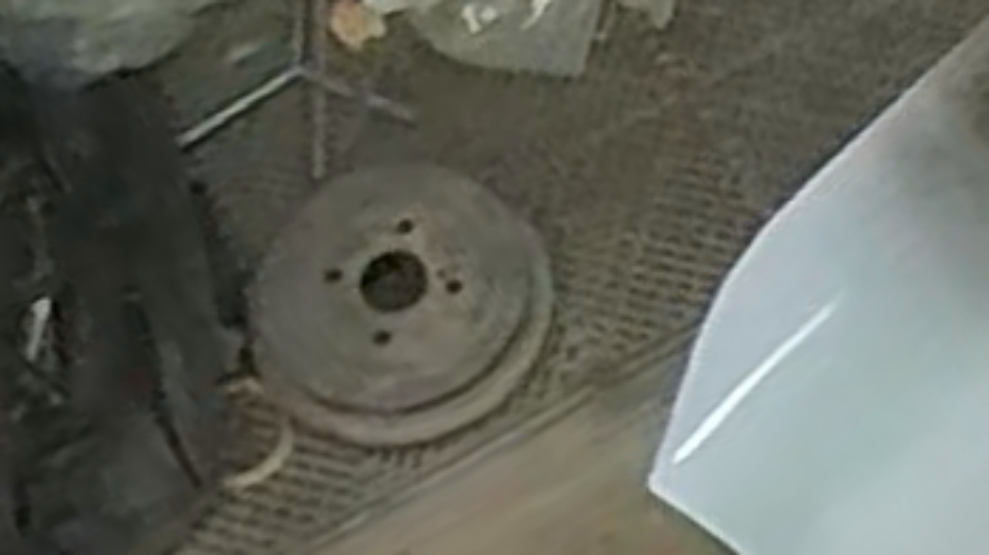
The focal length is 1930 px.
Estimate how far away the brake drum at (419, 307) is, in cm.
159.8
